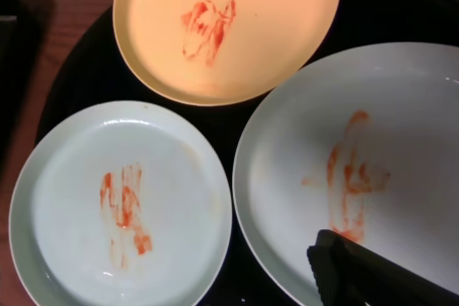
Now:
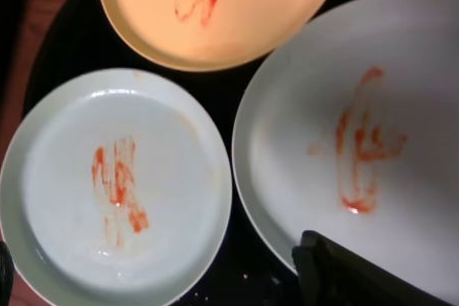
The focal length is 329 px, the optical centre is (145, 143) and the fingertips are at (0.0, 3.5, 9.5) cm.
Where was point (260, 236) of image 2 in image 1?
[258, 262]
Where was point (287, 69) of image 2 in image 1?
[284, 106]
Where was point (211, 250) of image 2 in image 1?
[210, 275]
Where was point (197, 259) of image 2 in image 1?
[196, 283]
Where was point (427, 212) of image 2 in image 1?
[410, 243]
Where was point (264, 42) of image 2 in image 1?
[264, 83]
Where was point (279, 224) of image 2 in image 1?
[276, 251]
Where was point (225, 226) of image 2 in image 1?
[224, 252]
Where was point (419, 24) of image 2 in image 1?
[402, 76]
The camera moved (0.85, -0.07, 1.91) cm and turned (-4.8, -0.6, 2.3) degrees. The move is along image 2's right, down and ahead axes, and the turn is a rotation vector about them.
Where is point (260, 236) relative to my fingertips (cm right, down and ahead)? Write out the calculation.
Match in image 1: (258, 262)
Lens distortion: small
With the camera's turn undone = (258, 262) rotated by (4.8, 0.6, -2.3) degrees = (263, 228)
Disparity in y = 228 - 236 = -8 px, too small to triangulate
Estimated depth ≈ 22.1 cm
Right of the camera = (x - centre x) · depth / focal length = (260 - 145) · 22.1 / 329 = 7.7 cm
Down from the camera = (y - centre y) · depth / focal length = (236 - 143) · 22.1 / 329 = 6.2 cm
From the fingertips = (right, down, depth) - fingertips = (7.7, 6.2, 22.1) - (0.0, 3.5, 9.5) = (7.7, 2.7, 12.6) cm
Between the fingers? no
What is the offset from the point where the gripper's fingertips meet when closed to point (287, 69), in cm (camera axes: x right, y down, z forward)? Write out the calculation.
Match in image 1: (284, 106)
Lens distortion: small
With the camera's turn undone = (284, 106) rotated by (4.8, 0.6, -2.3) degrees = (288, 72)
Disparity in y = 72 - 69 = 3 px, too small to triangulate
Estimated depth ≈ 21.8 cm
Right of the camera = (x - centre x) · depth / focal length = (287 - 145) · 21.8 / 329 = 9.4 cm
Down from the camera = (y - centre y) · depth / focal length = (69 - 143) · 21.8 / 329 = -4.9 cm
From the fingertips = (right, down, depth) - fingertips = (9.4, -4.9, 21.8) - (0.0, 3.5, 9.5) = (9.4, -8.4, 12.3) cm
Between the fingers? no
